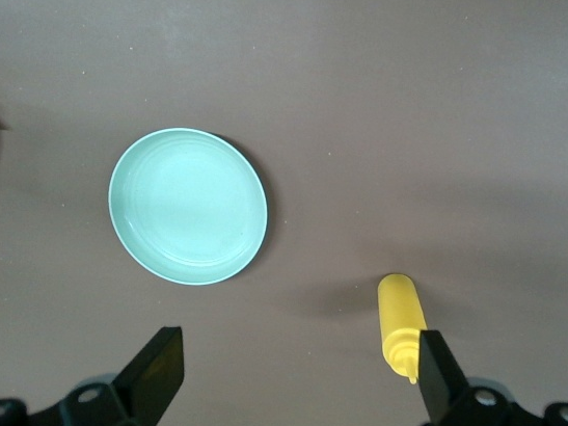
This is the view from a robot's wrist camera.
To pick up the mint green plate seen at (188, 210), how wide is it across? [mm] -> 196 millimeters
